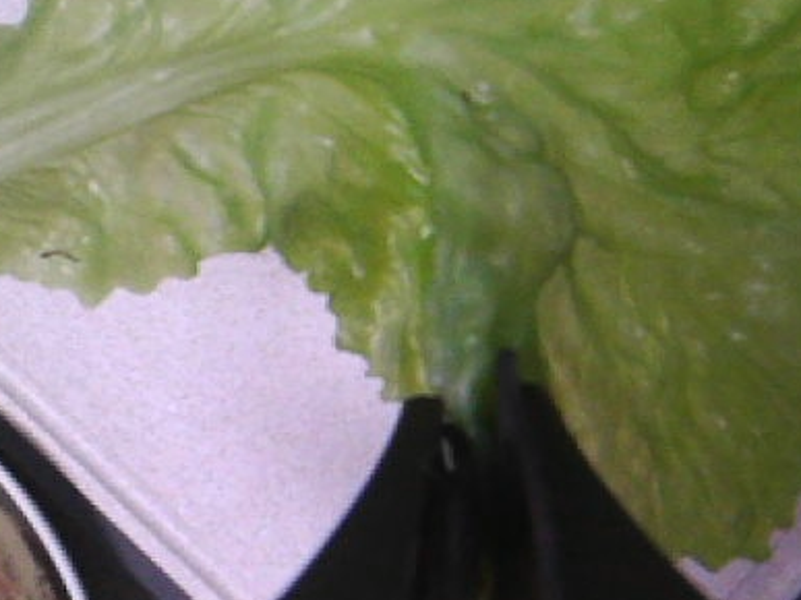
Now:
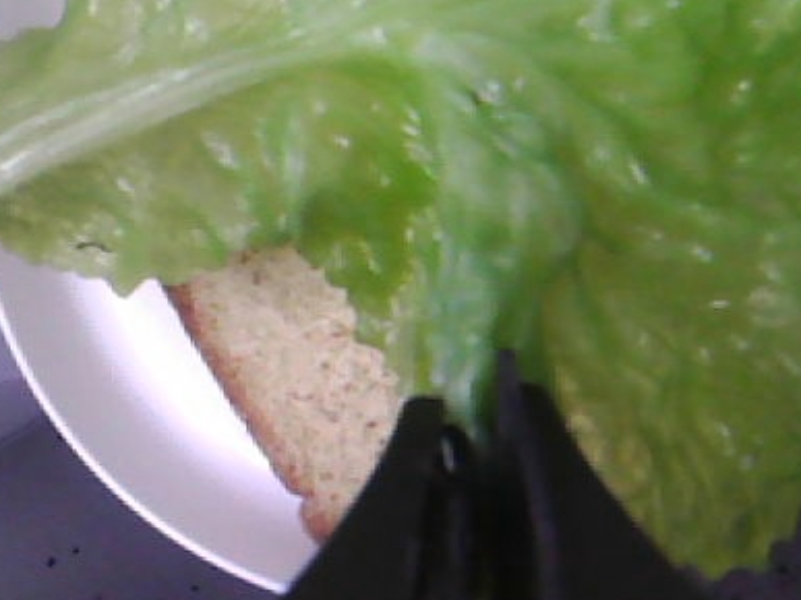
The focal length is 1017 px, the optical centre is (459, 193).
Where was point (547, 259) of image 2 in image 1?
moved
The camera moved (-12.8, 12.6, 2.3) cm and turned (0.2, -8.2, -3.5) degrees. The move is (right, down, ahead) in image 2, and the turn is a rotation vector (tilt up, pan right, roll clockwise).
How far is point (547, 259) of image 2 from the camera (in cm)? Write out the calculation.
Same point in image 1: it moved, so can't triangulate
Depth ≈ 12.5 cm
